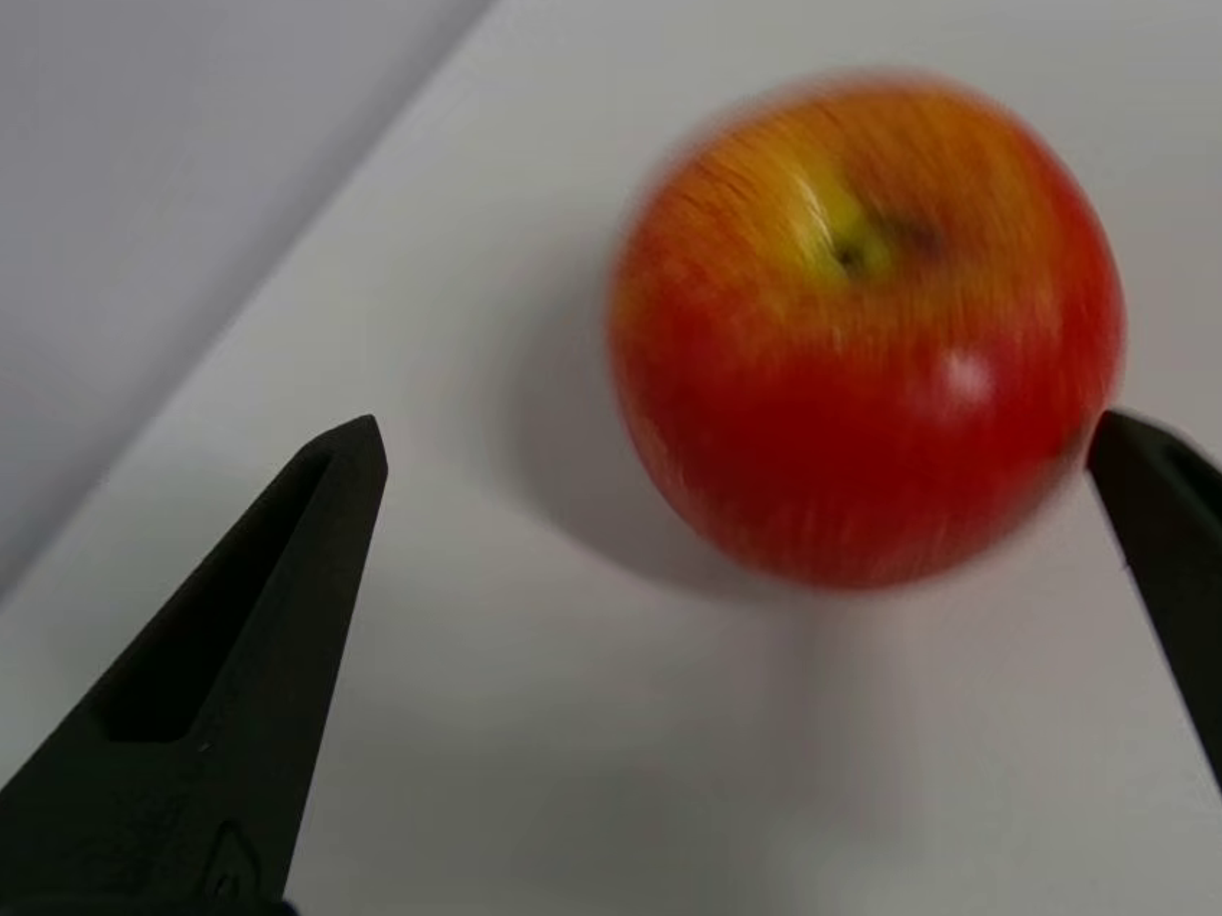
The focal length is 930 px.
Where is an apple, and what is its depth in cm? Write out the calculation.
Location: (867, 331)
Edge pixels: (630, 435), (1103, 233)
Size in the image = sqrt((1103 - 630)^2 + (435 - 233)^2) = 514 px
True size: about 8.1 cm
Distance = focal length * true size / size in the image = 930 * 8.1 / 514 = 14.7 cm
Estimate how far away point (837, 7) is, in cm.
25.6
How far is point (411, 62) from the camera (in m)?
0.28
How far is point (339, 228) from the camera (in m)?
0.25
